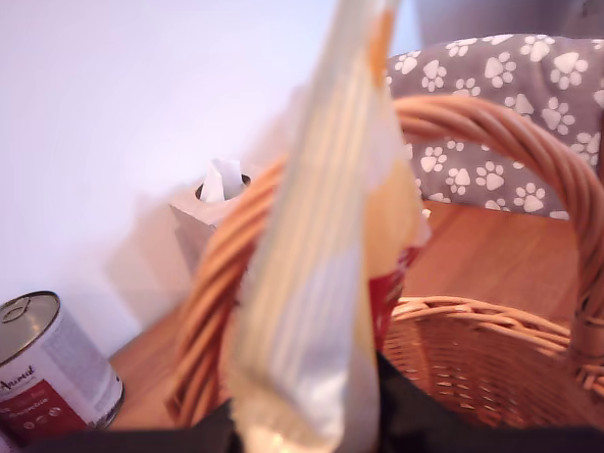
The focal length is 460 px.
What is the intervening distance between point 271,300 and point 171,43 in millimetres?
499

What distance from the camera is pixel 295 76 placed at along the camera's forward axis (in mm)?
616

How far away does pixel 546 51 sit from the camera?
431mm

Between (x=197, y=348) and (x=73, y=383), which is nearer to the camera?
(x=197, y=348)

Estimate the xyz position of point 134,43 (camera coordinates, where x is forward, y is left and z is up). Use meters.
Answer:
(0.474, 0.168, 0.183)

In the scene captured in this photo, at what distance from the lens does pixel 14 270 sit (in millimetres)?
442

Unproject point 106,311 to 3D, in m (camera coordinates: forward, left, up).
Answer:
(0.509, 0.214, -0.093)

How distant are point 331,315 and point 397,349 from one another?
0.232 metres

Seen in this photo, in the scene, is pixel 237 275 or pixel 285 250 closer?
pixel 285 250

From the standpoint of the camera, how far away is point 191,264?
0.567m

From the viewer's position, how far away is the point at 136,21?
18.58 inches

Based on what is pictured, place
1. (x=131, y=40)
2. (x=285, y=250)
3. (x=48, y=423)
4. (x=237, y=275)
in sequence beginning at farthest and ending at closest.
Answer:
(x=131, y=40), (x=48, y=423), (x=237, y=275), (x=285, y=250)

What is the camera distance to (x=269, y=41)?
58.0cm

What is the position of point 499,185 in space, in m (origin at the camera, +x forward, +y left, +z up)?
(0.508, -0.218, 0.045)

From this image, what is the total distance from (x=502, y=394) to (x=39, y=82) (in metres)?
0.449

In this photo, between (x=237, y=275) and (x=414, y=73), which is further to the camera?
(x=414, y=73)

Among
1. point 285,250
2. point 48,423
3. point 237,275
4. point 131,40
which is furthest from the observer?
point 131,40

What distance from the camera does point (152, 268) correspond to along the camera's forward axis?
0.535 m

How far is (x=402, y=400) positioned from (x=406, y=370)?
0.720ft

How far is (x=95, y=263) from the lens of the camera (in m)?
0.492

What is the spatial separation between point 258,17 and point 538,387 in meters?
0.500

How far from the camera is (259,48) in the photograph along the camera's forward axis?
0.574 meters

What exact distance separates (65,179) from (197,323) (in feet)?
1.260
